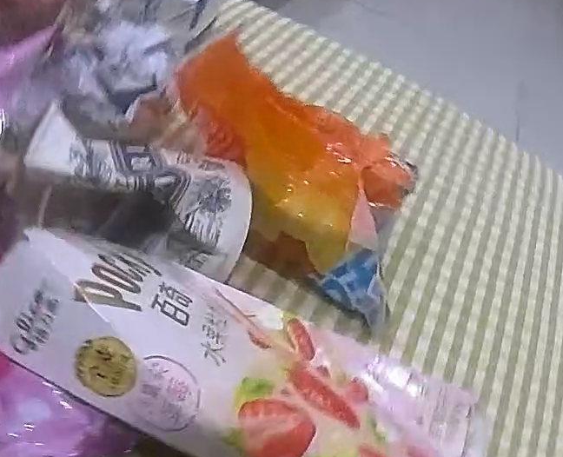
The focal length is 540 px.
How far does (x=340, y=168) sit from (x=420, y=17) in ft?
5.171

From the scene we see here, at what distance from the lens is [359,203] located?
7.60 inches

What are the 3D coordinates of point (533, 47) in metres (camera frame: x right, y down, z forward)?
(0.886, -0.723, 1.771)

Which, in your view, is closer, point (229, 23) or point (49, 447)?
point (49, 447)

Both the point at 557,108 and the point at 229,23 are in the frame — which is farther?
the point at 557,108

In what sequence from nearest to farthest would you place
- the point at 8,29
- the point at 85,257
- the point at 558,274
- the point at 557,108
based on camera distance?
1. the point at 85,257
2. the point at 8,29
3. the point at 558,274
4. the point at 557,108

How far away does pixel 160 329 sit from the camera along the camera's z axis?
0.361 feet

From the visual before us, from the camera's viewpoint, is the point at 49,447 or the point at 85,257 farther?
the point at 85,257

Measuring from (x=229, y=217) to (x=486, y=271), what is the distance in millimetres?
139

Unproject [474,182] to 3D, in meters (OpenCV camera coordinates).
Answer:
(0.108, -0.029, 0.291)

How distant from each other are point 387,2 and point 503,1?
80.5 cm

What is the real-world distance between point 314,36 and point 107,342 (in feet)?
0.953

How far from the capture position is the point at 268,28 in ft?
1.103

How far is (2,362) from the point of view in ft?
0.330

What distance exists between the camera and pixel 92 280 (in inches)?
4.34

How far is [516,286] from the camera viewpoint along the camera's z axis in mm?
246

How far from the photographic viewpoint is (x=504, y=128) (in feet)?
4.165

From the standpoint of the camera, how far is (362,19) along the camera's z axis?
4.682ft

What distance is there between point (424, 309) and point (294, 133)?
0.302 ft

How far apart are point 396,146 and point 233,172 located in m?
0.137

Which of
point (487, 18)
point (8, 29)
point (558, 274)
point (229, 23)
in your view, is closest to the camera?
point (8, 29)

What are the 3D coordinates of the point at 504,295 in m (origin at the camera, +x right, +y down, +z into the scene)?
(0.106, 0.030, 0.238)

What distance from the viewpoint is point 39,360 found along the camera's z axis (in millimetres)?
103
